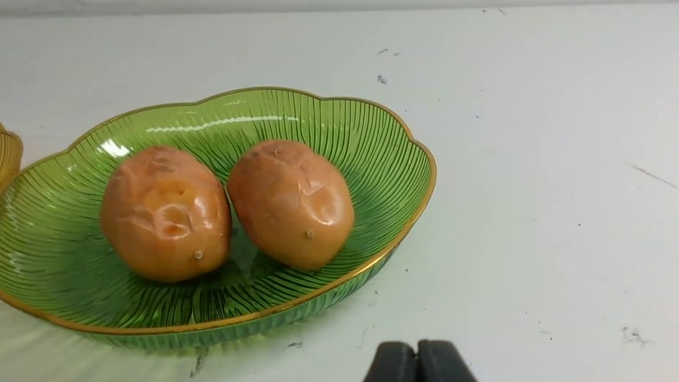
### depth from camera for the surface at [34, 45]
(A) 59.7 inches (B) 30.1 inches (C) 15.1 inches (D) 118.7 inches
(B) 30.1 inches

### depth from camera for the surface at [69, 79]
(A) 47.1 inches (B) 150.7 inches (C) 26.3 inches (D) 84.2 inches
(C) 26.3 inches

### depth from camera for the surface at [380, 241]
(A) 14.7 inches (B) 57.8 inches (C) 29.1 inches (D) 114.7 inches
(A) 14.7 inches

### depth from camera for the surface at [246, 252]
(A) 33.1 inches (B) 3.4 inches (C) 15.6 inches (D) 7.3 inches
(C) 15.6 inches

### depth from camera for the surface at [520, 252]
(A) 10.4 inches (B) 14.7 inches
(B) 14.7 inches

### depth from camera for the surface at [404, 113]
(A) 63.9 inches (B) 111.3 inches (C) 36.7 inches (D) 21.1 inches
(D) 21.1 inches

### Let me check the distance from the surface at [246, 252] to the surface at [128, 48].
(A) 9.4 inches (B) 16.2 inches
(B) 16.2 inches

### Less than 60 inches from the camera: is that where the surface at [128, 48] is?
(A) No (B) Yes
(B) Yes

